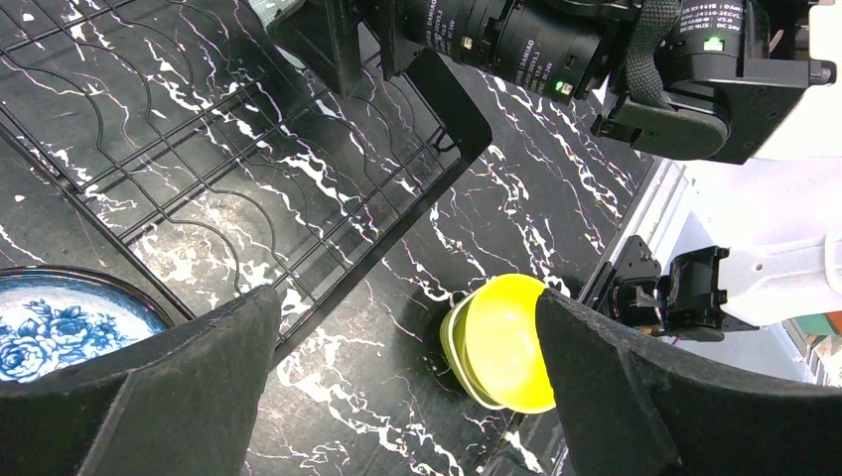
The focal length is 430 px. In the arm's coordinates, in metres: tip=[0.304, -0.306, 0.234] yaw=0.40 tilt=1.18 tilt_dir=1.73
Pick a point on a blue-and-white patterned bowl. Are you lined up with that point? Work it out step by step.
Blue-and-white patterned bowl: at (77, 314)
Spot straight below the gripper: (268, 320)
Gap right in the picture ≈ -0.111 m
Gap up in the picture ≈ -0.003 m
Picture right, in the arm's axes = (cos(yaw), sin(yaw)) = (cos(0.40), sin(0.40)) = (0.921, 0.389)
Picture up, in the arm's axes = (-sin(yaw), cos(yaw)) = (-0.389, 0.921)
Move = gap right × picture right + gap up × picture up = -0.111 × (0.921, 0.389) + (-0.003) × (-0.389, 0.921) = (-0.101, -0.046) m
Goal = tip + move = (0.304, -0.306) + (-0.101, -0.046) = (0.203, -0.352) m
Distance to move = √((-0.101)² + (-0.046)²) = 0.111 m
Lined up (within 0.02 m)? 0.111 ≥ 0.02, so no
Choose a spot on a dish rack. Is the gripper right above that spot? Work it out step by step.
Dish rack: at (252, 180)
Spot straight below the gripper: (268, 320)
Gap right in the picture ≈ -0.022 m
Gap up in the picture ≈ 0.109 m
Picture right, in the arm's axes = (cos(yaw), sin(yaw)) = (cos(0.40), sin(0.40)) = (0.921, 0.389)
Picture up, in the arm's axes = (-sin(yaw), cos(yaw)) = (-0.389, 0.921)
Move = gap right × picture right + gap up × picture up = -0.022 × (0.921, 0.389) + 0.109 × (-0.389, 0.921) = (-0.063, 0.092) m
Goal = tip + move = (0.304, -0.306) + (-0.063, 0.092) = (0.241, -0.214) m
Distance to move = √((-0.063)² + 0.092²) = 0.112 m
Lined up (within 0.02 m)? 0.112 ≥ 0.02, so no
